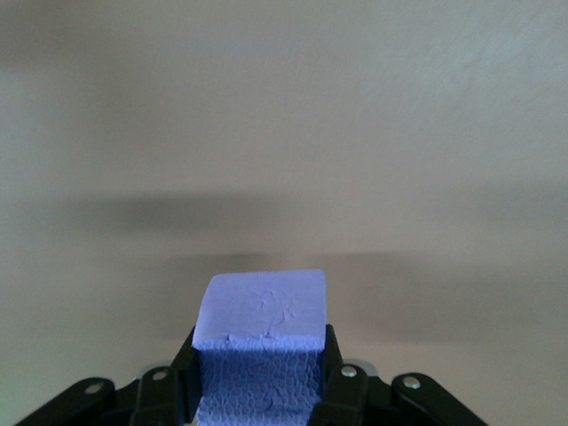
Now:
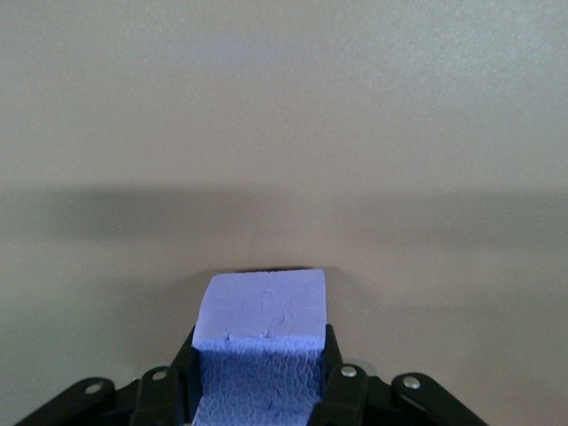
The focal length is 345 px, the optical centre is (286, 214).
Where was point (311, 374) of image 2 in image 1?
moved
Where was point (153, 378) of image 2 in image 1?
on the gripper
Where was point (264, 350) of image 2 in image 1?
moved
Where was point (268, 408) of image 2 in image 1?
moved
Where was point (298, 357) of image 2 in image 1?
moved
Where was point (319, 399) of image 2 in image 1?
on the gripper
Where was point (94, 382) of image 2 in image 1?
on the gripper
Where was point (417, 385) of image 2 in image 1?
on the gripper
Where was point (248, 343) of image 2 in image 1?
moved
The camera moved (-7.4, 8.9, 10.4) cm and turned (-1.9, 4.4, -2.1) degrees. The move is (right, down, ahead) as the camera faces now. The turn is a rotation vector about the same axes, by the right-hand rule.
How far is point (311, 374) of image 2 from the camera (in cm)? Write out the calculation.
Match in image 1: it moved, so can't triangulate
Depth by eye ≈ 12.7 cm
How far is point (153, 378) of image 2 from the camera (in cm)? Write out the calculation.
Match in image 1: it moves with the camera, so can't triangulate
Depth by eye ≈ 11.2 cm
